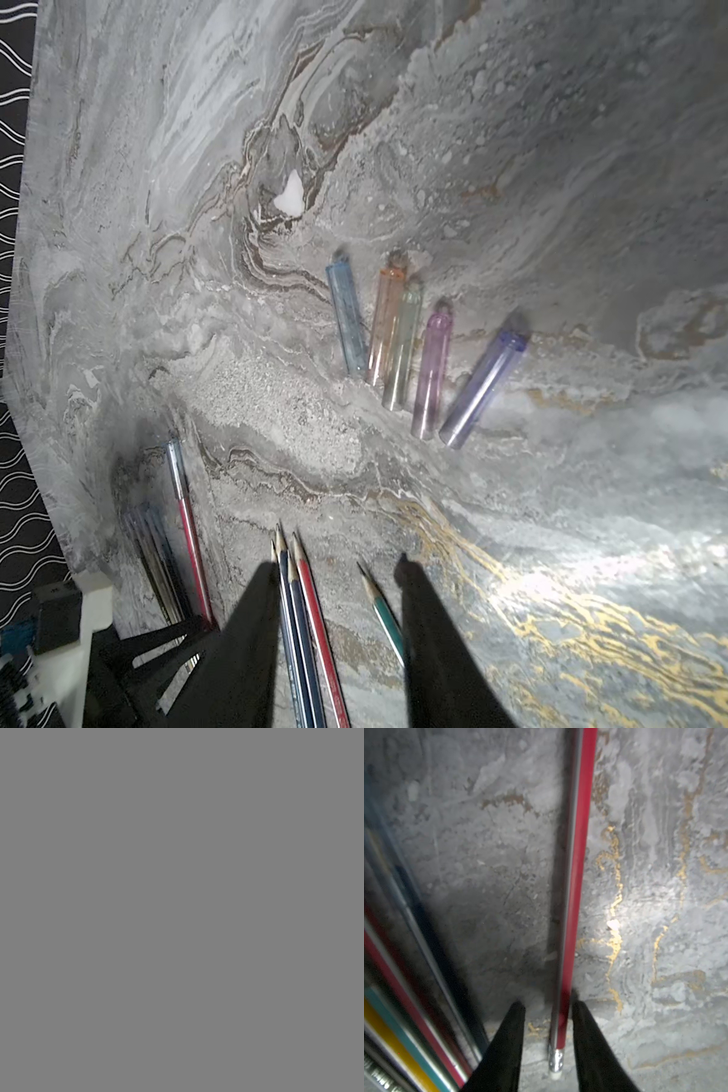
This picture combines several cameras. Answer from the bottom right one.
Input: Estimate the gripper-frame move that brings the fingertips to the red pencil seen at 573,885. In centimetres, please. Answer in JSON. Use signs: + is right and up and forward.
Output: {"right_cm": 0.9, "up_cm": 5.9, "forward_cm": 0.7}
